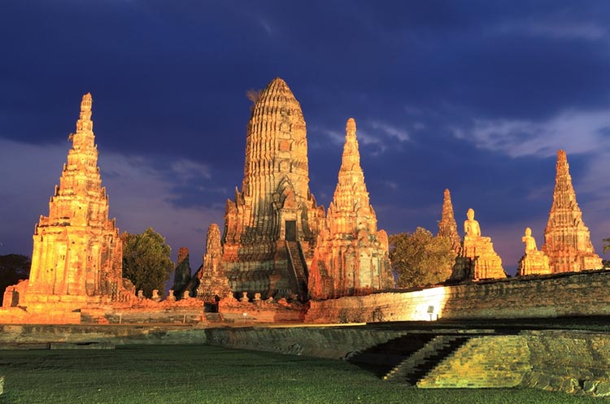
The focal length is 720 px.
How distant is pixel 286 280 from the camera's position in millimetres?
55625

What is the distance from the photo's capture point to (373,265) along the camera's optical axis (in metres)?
43.1

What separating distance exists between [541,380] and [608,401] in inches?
63.1

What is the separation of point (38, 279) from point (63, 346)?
56.2 feet

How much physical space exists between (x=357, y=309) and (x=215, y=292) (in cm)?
1335

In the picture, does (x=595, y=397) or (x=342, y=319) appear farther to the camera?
(x=342, y=319)

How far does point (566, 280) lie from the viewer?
2030cm

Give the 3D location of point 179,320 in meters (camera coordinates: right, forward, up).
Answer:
(-7.19, 41.34, -6.80)

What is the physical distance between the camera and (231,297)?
45375mm

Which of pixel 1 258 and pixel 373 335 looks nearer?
pixel 373 335

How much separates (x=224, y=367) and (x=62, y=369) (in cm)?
379

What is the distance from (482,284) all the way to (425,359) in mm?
10847

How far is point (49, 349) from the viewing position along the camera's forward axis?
2452 centimetres

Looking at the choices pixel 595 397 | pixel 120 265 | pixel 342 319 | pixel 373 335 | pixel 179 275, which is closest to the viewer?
pixel 595 397

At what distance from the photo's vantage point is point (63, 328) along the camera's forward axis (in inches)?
1151

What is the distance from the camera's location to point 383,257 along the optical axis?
43.9 metres

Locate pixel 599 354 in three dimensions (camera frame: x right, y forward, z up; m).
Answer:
(4.67, 11.44, -2.42)

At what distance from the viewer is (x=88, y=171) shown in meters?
44.1

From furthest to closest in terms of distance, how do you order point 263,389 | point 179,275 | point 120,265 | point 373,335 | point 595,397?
1. point 179,275
2. point 120,265
3. point 373,335
4. point 263,389
5. point 595,397

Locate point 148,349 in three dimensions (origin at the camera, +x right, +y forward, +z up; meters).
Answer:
(-5.46, 25.17, -5.16)

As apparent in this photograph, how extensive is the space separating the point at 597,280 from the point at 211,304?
3032 cm

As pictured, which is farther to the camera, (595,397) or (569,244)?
(569,244)

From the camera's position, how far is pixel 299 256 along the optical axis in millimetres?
57969
